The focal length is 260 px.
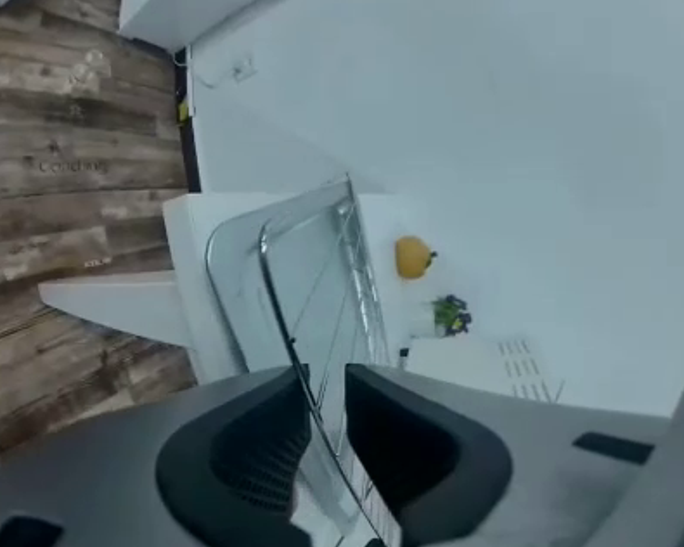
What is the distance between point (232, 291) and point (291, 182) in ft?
2.173

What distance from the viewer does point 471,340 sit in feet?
1.673

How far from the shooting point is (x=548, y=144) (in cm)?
48.2

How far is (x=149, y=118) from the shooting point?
697 mm

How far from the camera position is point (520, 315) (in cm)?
61.2

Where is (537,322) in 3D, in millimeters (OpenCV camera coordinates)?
(508, 140, 600)

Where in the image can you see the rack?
(303,270)

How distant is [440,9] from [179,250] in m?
0.819

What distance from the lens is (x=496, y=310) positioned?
631mm

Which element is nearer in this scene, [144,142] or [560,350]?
[560,350]

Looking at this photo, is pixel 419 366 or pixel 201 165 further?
pixel 201 165

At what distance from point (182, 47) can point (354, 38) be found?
76.6 centimetres

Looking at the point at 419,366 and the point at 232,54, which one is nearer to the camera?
the point at 419,366

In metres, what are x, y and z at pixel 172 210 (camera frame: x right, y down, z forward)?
(-0.087, -0.031, 0.116)

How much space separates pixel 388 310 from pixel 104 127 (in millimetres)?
968

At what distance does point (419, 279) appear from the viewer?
2.219ft

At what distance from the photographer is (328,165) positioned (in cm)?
67.8

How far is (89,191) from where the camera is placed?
1.765 feet
